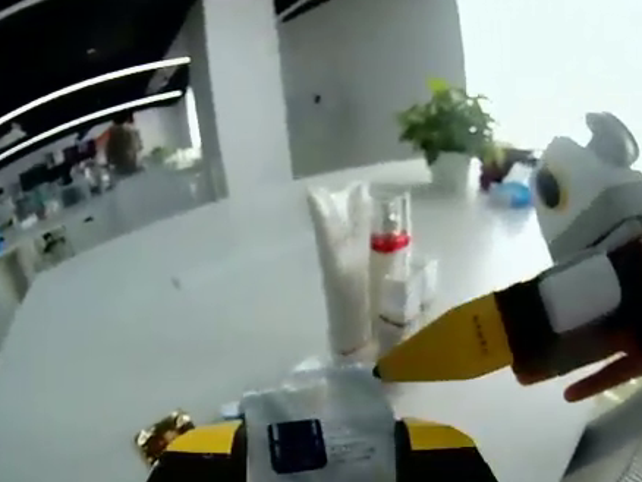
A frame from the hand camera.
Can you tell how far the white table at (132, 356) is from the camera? 0.333 meters.
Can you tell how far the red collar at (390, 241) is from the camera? 0.269 meters.
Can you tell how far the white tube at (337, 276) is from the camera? 0.244 meters.
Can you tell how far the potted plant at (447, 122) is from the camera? 0.870 meters.
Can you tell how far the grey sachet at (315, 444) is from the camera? 0.094 meters.
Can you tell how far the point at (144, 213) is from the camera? 1.077 meters.
